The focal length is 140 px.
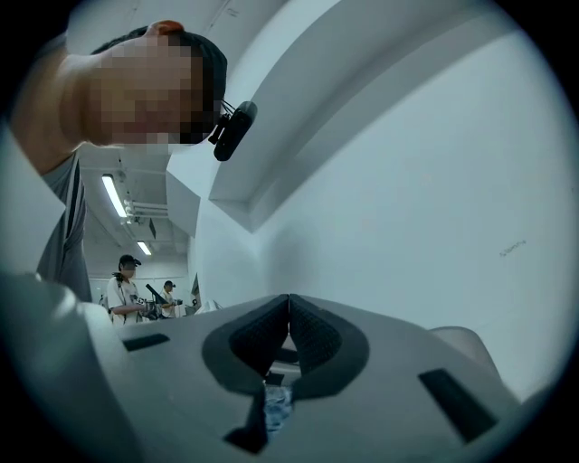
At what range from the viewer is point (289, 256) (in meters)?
0.358

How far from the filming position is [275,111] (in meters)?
0.259

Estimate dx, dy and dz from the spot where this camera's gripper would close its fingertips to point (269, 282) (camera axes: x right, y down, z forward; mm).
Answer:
(-63, 113, 323)

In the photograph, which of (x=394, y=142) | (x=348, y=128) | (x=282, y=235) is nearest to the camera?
(x=394, y=142)

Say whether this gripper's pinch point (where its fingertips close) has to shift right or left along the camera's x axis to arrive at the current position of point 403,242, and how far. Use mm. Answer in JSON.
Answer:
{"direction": "right", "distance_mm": 173}

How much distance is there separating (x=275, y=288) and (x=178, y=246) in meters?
4.658

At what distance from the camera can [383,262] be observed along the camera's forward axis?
7.55 inches

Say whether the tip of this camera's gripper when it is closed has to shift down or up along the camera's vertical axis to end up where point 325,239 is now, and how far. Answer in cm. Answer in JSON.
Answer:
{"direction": "up", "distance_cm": 3.8}

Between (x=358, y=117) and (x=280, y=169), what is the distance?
0.808ft

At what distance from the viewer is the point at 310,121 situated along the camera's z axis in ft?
0.969

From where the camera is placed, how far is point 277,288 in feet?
1.298

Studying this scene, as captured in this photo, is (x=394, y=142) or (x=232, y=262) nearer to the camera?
(x=394, y=142)

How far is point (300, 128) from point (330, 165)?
163mm

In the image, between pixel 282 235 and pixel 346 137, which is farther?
pixel 282 235

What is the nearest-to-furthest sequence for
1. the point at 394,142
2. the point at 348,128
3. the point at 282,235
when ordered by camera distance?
the point at 394,142, the point at 348,128, the point at 282,235

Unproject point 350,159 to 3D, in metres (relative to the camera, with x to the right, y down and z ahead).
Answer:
(0.114, -0.137, 0.231)

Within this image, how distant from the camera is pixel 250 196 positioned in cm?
53.4

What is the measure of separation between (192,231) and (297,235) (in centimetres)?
63.1

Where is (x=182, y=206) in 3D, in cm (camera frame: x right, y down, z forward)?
(-49.1, -11.5, 52.4)

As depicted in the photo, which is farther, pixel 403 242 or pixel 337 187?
pixel 337 187

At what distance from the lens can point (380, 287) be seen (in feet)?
0.630

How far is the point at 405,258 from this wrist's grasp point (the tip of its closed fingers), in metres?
0.187

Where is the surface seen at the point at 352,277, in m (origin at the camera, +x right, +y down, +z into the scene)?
(0.112, 0.082, 0.230)

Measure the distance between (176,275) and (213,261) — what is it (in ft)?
15.800

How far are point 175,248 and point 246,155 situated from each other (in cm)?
481.9

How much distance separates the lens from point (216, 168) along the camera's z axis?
370 millimetres

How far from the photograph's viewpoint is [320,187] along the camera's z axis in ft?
0.935
